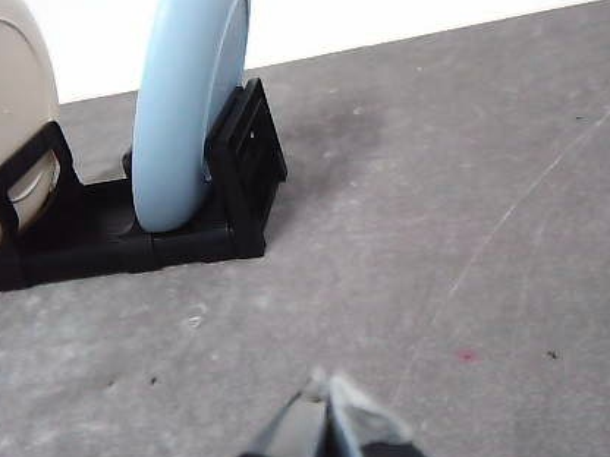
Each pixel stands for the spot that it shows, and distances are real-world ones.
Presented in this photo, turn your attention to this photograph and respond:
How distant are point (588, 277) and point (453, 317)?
0.07 meters

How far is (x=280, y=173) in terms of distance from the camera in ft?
1.66

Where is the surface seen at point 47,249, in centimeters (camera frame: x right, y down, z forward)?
(-17.5, 1.5, 45.8)

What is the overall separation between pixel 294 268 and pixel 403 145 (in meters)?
0.16

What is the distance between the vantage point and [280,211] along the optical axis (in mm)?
466

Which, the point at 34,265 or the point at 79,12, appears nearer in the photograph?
the point at 34,265

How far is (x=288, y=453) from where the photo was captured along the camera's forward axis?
0.312 ft

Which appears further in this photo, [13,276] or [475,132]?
[475,132]

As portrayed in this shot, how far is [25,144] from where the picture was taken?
47.0 centimetres

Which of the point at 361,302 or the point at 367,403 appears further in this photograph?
the point at 361,302

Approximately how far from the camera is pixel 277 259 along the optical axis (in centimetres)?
41.0

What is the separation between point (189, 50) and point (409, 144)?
0.22 m

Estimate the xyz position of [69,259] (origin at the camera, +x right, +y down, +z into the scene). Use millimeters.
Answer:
(-156, 21, 445)

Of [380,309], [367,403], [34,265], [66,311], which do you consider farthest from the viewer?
[34,265]

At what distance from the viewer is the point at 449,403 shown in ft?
0.91

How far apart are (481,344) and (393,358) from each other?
0.04 metres

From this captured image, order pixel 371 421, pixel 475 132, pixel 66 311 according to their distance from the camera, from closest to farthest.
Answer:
1. pixel 371 421
2. pixel 66 311
3. pixel 475 132

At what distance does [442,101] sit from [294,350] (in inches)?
12.31

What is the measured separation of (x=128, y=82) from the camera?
31.05 inches

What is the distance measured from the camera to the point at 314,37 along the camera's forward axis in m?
0.74

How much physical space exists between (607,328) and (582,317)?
1.3 centimetres

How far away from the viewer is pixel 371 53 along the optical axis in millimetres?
727

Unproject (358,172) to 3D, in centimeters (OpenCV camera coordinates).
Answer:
(4.0, -4.2, 48.9)
